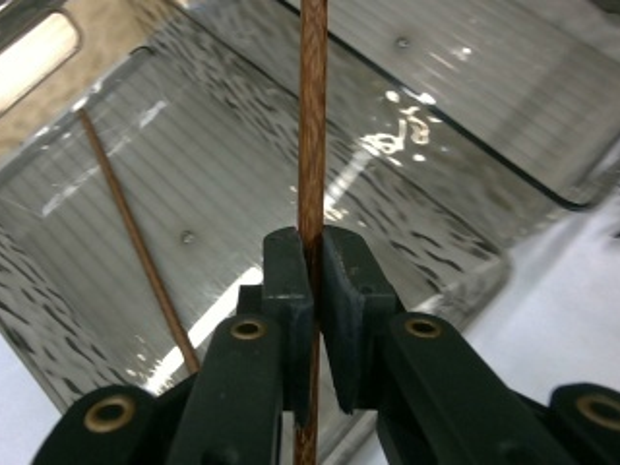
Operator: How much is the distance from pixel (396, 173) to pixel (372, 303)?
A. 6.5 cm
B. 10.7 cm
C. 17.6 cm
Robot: B.
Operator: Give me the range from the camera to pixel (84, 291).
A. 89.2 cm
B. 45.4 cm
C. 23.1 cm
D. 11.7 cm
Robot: C.
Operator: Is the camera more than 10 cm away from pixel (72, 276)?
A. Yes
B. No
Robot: A.
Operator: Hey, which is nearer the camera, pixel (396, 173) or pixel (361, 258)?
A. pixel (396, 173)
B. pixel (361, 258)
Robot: B.
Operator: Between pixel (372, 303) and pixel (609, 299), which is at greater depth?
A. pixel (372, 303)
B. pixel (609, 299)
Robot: B.
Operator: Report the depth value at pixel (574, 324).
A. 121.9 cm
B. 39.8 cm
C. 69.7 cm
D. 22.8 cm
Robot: D.
